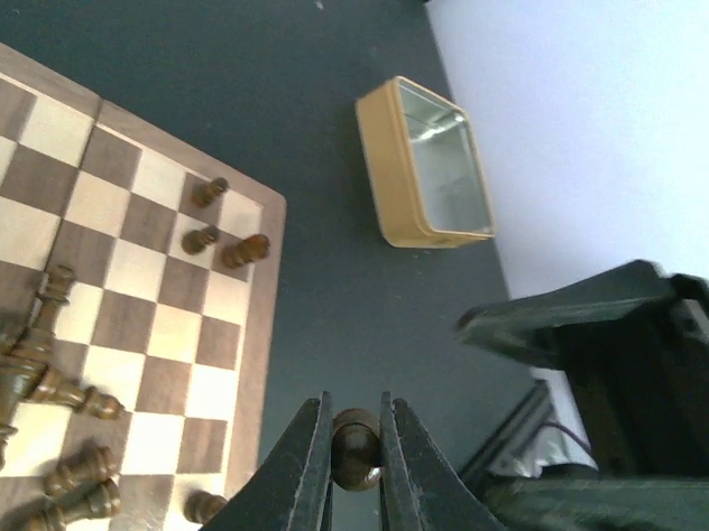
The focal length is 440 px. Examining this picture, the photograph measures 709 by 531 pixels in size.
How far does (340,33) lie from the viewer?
0.524 meters

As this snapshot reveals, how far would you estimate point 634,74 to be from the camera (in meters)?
0.630

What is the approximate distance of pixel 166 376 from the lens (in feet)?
0.821

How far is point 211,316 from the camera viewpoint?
0.924 ft

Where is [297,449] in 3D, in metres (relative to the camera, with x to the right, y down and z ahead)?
(-0.009, 0.028, 0.066)

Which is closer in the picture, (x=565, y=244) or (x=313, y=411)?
(x=313, y=411)

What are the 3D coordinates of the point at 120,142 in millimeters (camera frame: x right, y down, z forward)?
(-140, -73, 262)

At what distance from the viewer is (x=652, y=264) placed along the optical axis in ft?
0.571

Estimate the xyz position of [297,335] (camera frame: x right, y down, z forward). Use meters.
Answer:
(-0.047, 0.058, 0.363)

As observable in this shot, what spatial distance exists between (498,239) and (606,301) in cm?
63.3

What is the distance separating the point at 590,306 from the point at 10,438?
25.0cm

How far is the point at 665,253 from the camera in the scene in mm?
629

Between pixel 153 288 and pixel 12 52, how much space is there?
142 millimetres

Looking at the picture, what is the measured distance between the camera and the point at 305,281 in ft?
1.263

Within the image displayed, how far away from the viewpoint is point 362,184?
19.04 inches

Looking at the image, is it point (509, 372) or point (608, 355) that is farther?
point (509, 372)

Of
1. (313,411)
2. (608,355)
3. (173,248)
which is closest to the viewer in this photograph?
(313,411)

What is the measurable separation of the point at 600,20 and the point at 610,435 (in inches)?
27.08

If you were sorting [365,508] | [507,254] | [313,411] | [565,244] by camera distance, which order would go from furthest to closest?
[507,254] → [565,244] → [365,508] → [313,411]

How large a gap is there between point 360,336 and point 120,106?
0.891 feet

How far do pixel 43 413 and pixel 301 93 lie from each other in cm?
35.2

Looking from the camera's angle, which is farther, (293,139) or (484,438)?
(484,438)

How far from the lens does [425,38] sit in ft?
2.360
